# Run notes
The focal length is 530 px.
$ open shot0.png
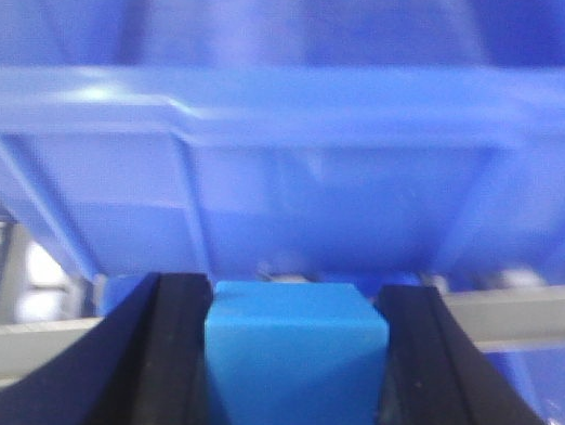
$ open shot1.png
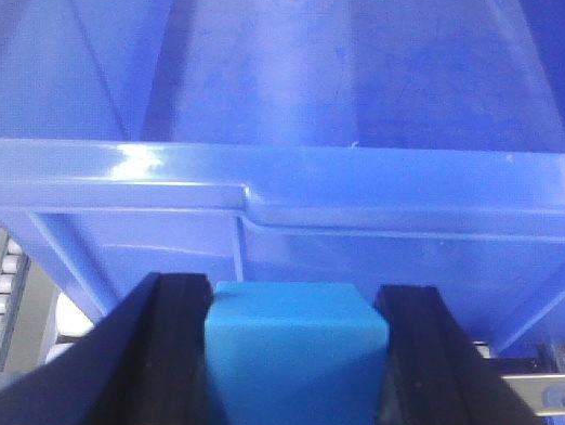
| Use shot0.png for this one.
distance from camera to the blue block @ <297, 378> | 0.098 m |
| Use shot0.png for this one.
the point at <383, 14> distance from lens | 0.481 m |
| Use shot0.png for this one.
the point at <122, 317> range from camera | 0.095 m |
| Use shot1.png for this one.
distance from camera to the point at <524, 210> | 0.161 m |
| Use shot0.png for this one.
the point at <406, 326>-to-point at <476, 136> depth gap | 0.115 m |
